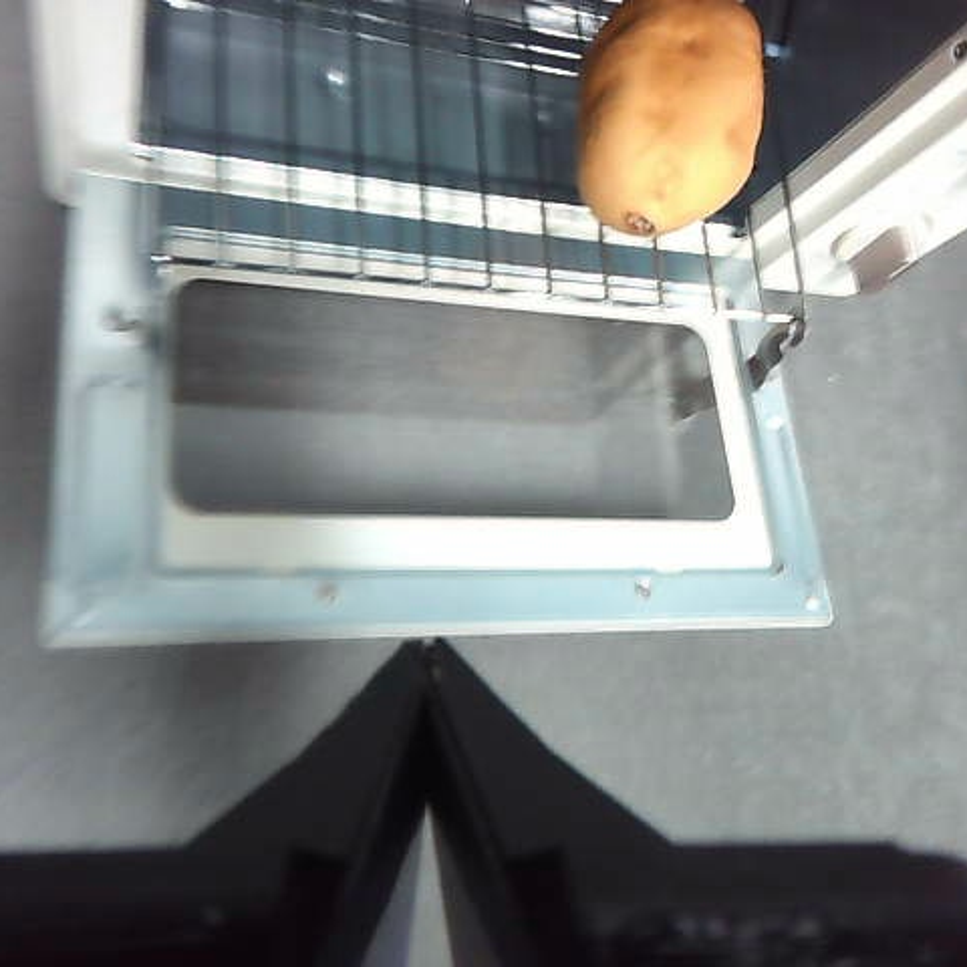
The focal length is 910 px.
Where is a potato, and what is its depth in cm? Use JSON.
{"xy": [671, 85], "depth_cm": 28.5}
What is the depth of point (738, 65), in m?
0.29
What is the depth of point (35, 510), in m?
0.33
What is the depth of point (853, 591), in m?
0.43
